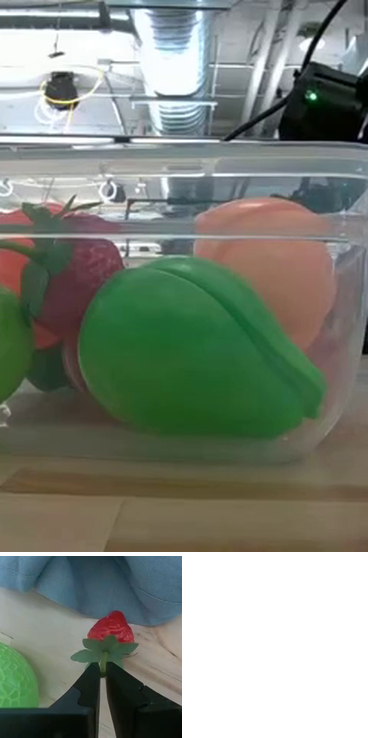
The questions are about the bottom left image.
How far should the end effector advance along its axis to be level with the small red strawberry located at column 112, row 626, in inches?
0.8
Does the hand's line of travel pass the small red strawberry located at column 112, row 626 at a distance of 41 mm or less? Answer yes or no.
yes
